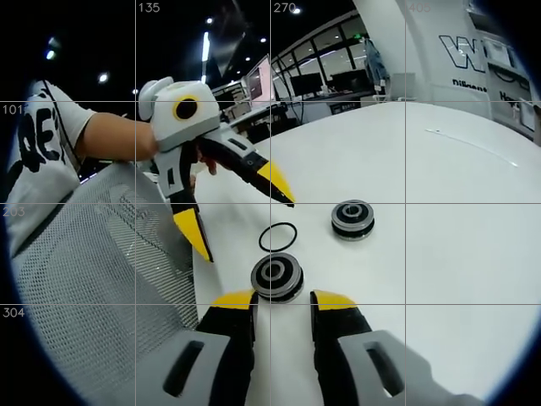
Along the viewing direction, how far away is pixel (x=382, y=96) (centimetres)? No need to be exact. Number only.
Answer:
162
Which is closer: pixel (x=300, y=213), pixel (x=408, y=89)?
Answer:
pixel (x=300, y=213)
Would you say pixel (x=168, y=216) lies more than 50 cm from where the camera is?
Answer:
no
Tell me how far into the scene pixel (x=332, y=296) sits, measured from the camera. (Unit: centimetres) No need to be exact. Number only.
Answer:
9
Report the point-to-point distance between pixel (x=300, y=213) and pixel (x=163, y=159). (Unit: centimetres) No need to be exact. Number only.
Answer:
17
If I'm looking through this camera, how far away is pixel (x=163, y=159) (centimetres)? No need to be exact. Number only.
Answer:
16
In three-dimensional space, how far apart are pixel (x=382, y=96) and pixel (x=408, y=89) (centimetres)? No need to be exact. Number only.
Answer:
38
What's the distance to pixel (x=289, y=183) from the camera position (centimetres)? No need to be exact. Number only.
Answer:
29
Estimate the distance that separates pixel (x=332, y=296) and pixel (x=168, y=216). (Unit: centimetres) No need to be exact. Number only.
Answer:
28
